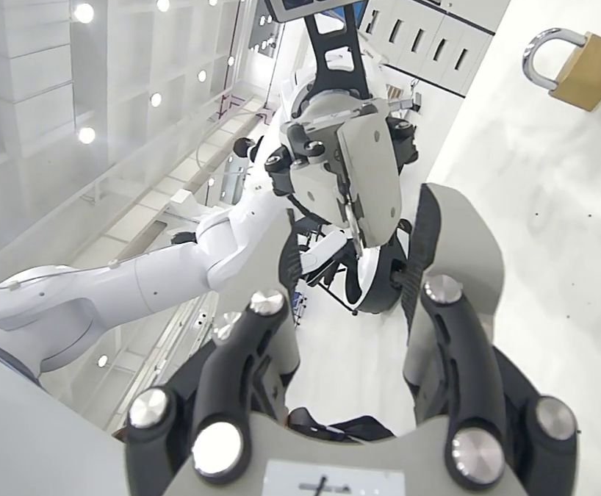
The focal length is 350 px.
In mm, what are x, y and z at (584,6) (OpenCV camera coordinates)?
(233, -197, 237)

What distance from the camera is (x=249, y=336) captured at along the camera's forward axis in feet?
0.290

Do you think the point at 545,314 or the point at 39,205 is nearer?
the point at 545,314

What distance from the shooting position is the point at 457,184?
0.415 m

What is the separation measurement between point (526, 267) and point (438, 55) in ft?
6.675

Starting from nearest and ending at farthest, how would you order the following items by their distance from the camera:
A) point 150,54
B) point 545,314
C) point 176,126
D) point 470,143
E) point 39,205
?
point 545,314
point 470,143
point 39,205
point 150,54
point 176,126

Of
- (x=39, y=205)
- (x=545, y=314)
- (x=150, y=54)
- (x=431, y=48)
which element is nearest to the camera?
(x=545, y=314)

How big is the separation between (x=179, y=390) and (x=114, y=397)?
655.8 centimetres

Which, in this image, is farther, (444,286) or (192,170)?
(192,170)

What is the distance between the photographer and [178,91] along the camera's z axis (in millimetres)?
5763

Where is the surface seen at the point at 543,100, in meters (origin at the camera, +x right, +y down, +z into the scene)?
(0.214, -0.128, 0.270)

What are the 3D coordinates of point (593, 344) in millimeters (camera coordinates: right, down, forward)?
(161, 54, 176)

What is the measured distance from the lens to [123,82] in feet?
15.183

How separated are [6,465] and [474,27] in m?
2.305

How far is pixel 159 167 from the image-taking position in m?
6.113

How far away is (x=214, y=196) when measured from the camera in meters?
6.622

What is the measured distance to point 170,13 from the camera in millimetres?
4756

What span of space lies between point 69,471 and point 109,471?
0.120 feet

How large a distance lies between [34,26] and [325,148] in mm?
4473

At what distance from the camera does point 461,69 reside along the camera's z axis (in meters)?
1.843

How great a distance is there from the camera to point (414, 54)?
1.850m

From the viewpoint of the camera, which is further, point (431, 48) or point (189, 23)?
point (189, 23)

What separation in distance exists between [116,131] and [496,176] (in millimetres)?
5564
